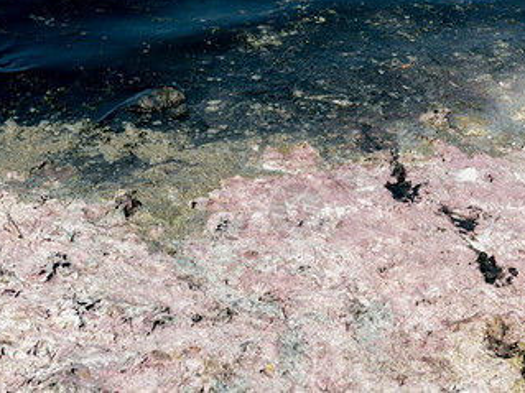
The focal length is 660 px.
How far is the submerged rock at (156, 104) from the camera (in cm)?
334.8
